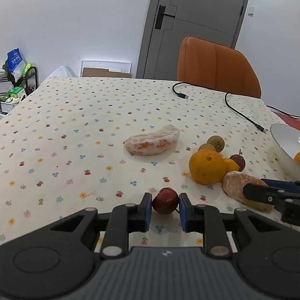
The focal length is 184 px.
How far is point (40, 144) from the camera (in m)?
0.20
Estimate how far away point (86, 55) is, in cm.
137.6
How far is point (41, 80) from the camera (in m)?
1.39
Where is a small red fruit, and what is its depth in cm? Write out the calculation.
Location: (165, 201)
Endpoints: (165, 187), (165, 214)
Apparent size = 214 − 187 = 27 px
Real size ≈ 2.2 cm
Depth = focal length × real size / apparent size = 184 × 2.2 / 27 = 15.0 cm
